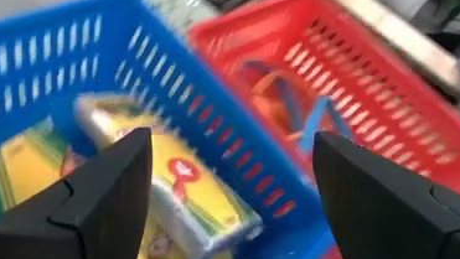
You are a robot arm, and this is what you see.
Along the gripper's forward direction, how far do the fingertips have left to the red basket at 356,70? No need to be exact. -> 149 mm.
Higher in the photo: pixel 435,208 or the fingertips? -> In the photo, the fingertips appear higher than pixel 435,208.
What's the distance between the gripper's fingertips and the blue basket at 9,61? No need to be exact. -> Close to 119 mm.
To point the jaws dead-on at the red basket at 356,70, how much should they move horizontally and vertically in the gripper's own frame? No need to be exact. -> It's 92 mm to the right and 24 mm down.
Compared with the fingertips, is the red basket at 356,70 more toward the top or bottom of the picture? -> The red basket at 356,70 is nearer the top of the picture than the fingertips.
